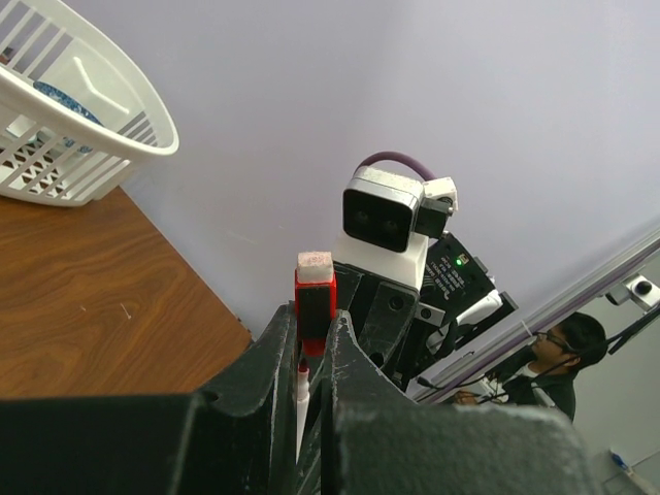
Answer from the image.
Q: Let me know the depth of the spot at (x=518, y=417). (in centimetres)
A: Approx. 3.3 centimetres
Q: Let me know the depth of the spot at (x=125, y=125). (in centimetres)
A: Approx. 70.4 centimetres
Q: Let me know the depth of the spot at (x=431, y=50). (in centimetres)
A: Approx. 70.8 centimetres
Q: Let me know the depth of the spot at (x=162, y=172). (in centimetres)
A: Approx. 79.3 centimetres
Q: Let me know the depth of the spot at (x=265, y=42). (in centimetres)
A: Approx. 72.7 centimetres
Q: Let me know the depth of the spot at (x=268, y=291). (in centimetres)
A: Approx. 82.8 centimetres
